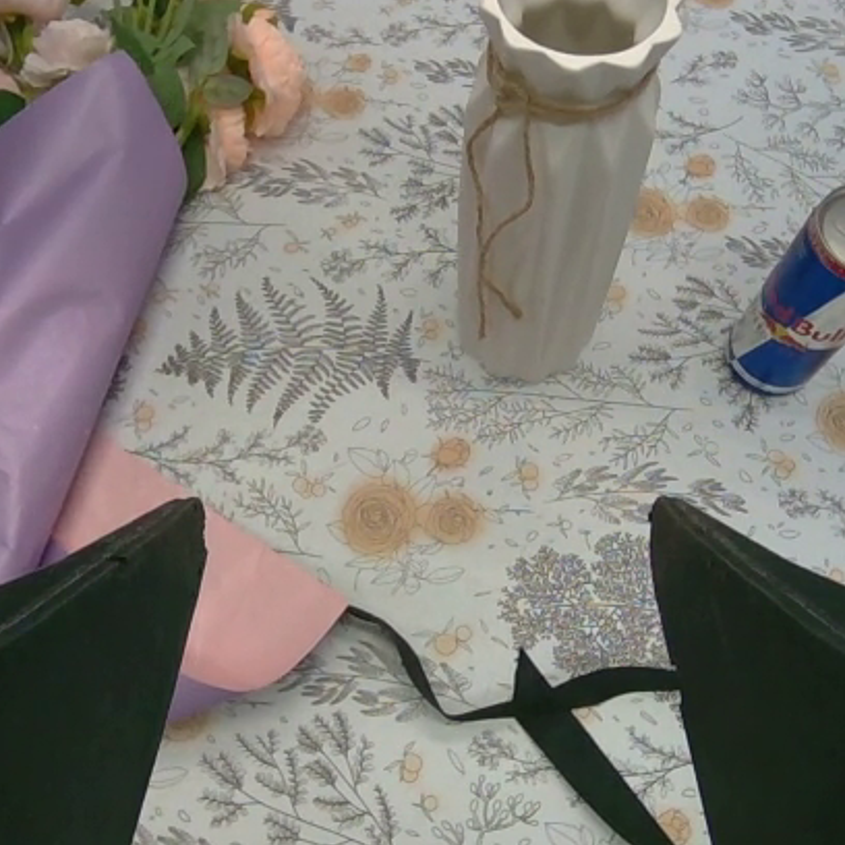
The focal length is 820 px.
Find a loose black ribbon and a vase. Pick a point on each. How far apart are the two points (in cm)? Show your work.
Loose black ribbon: pixel (539, 696), depth ≈ 41.3 cm
Vase: pixel (566, 177), depth ≈ 31.2 cm
Offset in the image plane ≈ 23.5 cm
Depth offset = 41.3 - 31.2 = 10.1 cm
Straight-line distance = √(offset in the image plane² + depth offset²) = √(23.5² + 10.1²) = 25.6 cm
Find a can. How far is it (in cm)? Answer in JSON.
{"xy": [829, 286], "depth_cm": 37.2}
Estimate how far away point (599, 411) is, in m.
0.476
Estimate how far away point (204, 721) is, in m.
0.412
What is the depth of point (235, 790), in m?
0.399
